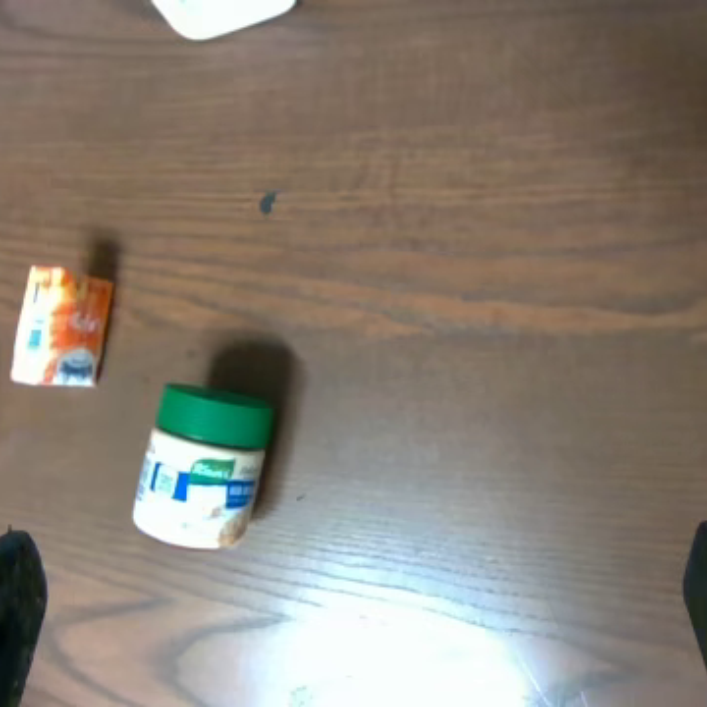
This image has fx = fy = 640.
(1) For the green-lidded jar to come late in a sideways sweep across the picture, which side should the sweep start on, right or left?
Solution: right
(2) Which side edge, left or right, would the green-lidded jar leave the frame through if it took the shortest horizontal path out?
Solution: left
